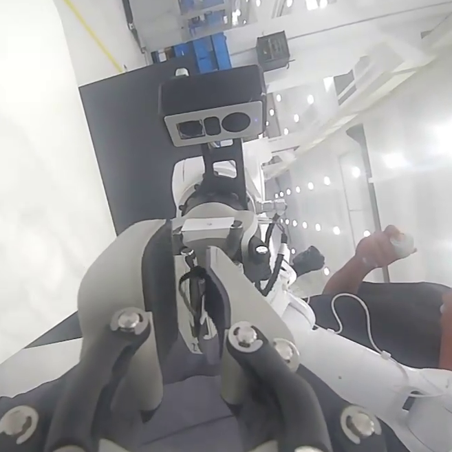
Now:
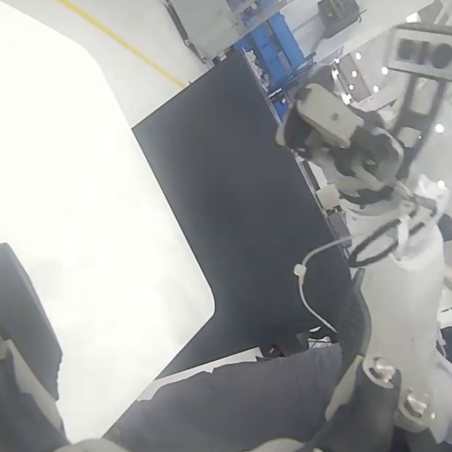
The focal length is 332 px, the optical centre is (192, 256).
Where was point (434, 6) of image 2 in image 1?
[347, 77]
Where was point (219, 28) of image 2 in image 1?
[165, 25]
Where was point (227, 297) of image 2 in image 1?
hidden
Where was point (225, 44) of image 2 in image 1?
[166, 42]
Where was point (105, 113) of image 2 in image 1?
[60, 65]
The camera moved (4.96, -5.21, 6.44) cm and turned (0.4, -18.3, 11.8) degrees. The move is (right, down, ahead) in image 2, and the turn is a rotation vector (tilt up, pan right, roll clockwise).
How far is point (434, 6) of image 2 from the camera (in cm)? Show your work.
In image 1: (347, 77)
Lens distortion: too large to triangulate
Depth by eye ≈ 449.9 cm
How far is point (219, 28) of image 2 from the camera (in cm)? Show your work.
In image 1: (165, 25)
Lens distortion: too large to triangulate
Depth by eye ≈ 482.0 cm
